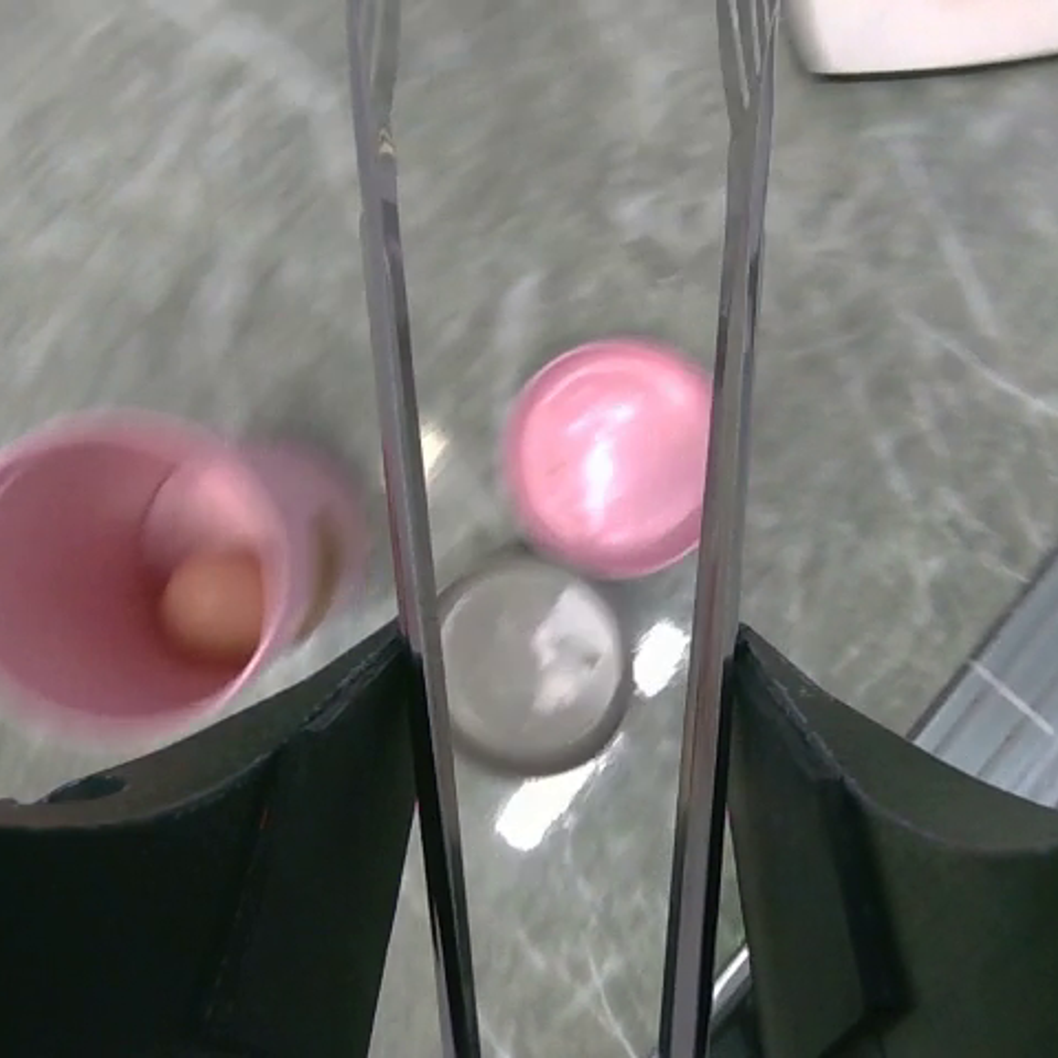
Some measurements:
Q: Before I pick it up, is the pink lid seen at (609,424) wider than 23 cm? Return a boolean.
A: false
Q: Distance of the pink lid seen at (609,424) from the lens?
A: 434 mm
